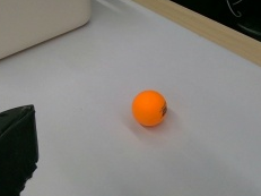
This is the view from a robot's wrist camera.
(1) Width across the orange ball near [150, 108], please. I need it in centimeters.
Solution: I'd put it at 3.8 cm.
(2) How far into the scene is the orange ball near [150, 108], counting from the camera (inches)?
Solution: Estimated at 10.3 in.
